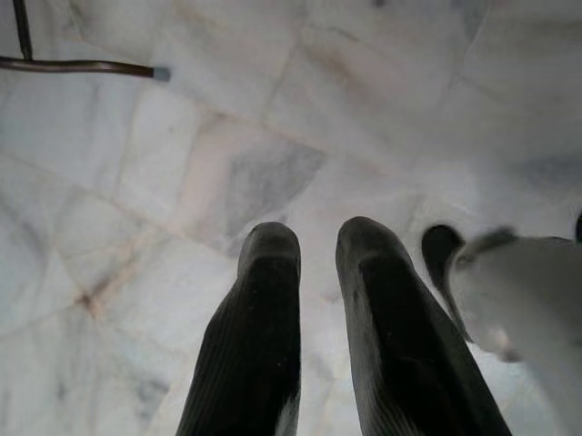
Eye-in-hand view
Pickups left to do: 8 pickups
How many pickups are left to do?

There are 8 pickups left to do.

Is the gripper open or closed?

The gripper is open, with a gap between its two fingers.

Checking: how far is the surface at (109, 211) from the floor at (274, 137)?

405 millimetres

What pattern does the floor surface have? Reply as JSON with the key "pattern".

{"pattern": "marbled"}

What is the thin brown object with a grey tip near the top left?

It looks like part of a metal leg or frame, with a grey cap on its end.

Judging from the image, how far is the surface at (68, 114) from the surface at (445, 145)?

804 millimetres

